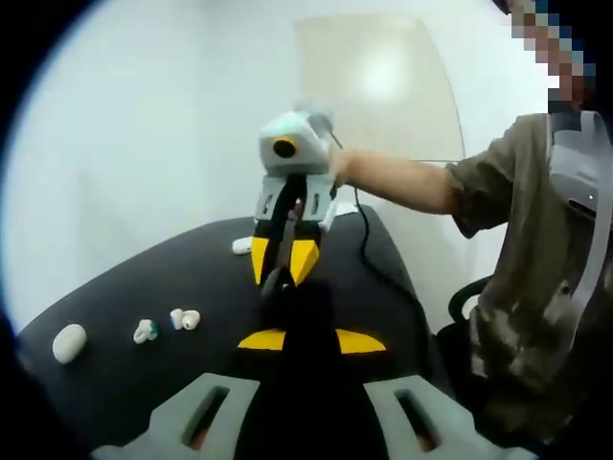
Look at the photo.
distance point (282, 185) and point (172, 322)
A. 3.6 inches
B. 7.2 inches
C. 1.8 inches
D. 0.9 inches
B. 7.2 inches
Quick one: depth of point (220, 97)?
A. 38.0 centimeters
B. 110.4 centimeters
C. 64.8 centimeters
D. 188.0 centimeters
C. 64.8 centimeters
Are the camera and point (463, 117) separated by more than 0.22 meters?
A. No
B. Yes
B. Yes
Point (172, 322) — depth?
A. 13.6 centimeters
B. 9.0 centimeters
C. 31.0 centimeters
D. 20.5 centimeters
A. 13.6 centimeters
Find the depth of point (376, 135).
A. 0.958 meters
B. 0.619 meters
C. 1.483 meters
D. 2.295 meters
B. 0.619 meters
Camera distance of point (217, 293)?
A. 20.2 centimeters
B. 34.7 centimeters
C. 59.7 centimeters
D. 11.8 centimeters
A. 20.2 centimeters
